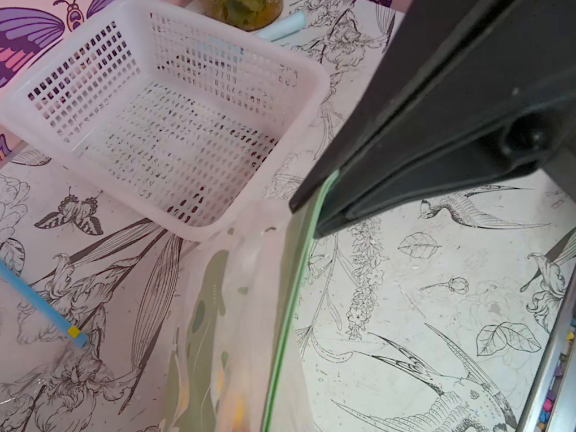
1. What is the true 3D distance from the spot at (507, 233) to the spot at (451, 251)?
About 0.074 meters apart.
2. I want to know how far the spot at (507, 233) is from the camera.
Close to 0.477 meters.
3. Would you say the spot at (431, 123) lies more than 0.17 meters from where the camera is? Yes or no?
no
